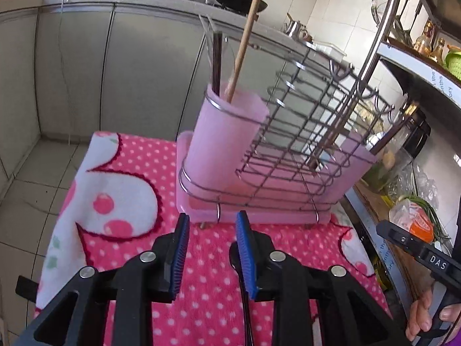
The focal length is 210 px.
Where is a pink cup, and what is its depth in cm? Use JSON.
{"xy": [221, 138], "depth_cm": 18.6}
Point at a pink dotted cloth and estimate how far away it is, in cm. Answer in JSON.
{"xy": [197, 331], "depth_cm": 15.5}
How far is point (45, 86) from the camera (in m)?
0.670
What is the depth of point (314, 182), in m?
0.315
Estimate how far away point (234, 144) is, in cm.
19.2
